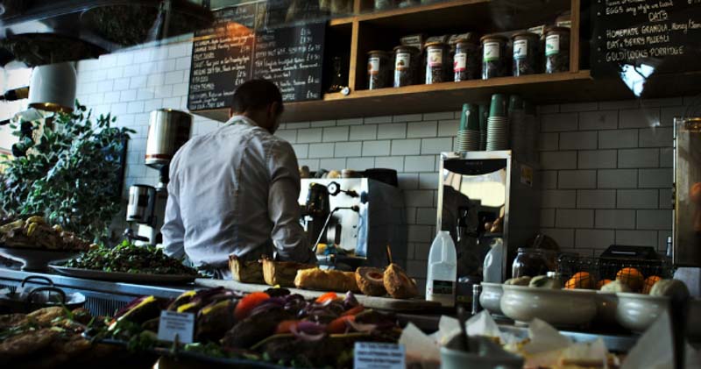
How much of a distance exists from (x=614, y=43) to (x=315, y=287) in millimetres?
2437

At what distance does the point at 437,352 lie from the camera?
43.3 inches

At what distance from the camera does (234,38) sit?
5273 millimetres

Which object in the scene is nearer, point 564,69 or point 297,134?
point 564,69

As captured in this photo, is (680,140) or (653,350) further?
(680,140)

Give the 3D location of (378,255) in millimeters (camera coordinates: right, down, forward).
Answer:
(175, 449, 4434)

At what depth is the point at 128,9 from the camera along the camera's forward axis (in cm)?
208

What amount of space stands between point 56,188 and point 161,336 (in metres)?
5.17

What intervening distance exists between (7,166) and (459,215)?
4.94m

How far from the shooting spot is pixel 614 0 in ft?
12.4

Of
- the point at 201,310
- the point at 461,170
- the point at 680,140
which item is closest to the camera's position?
the point at 201,310

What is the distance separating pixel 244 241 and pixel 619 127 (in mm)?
2435

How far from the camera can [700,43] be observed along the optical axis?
349 centimetres

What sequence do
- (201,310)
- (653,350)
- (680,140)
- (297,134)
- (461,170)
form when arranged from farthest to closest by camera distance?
1. (297,134)
2. (461,170)
3. (680,140)
4. (201,310)
5. (653,350)

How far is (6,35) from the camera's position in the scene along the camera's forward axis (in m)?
2.34

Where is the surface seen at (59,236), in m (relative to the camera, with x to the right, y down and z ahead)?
(-1.17, 0.21, 2.81)

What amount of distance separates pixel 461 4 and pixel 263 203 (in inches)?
82.6

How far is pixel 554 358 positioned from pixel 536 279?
1.72 feet

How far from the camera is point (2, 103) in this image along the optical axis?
740 cm

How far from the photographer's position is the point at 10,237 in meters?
2.64

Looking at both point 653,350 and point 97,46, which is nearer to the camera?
point 653,350

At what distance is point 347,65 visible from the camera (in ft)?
15.8

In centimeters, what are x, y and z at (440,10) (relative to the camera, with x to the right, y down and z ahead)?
(56, -109, 440)
